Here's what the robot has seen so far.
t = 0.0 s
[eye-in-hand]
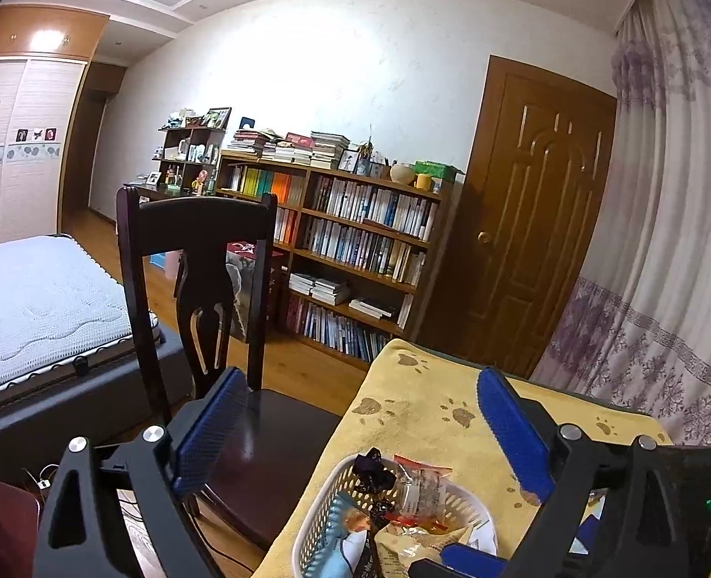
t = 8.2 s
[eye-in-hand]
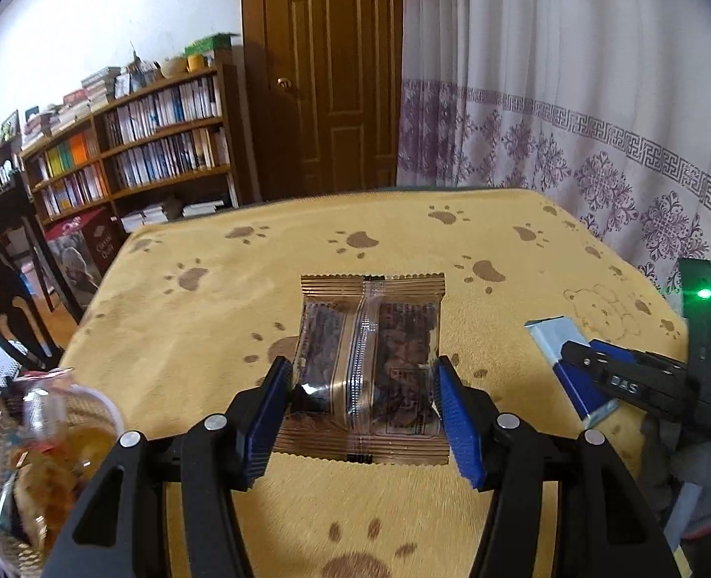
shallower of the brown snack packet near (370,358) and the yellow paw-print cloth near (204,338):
brown snack packet
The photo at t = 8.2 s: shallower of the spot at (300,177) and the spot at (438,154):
spot at (438,154)
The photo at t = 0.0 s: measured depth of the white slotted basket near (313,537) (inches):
6
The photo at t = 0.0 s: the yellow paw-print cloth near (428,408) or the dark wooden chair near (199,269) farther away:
dark wooden chair
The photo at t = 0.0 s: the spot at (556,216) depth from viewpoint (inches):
57
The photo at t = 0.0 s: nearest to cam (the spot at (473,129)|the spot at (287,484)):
spot at (287,484)
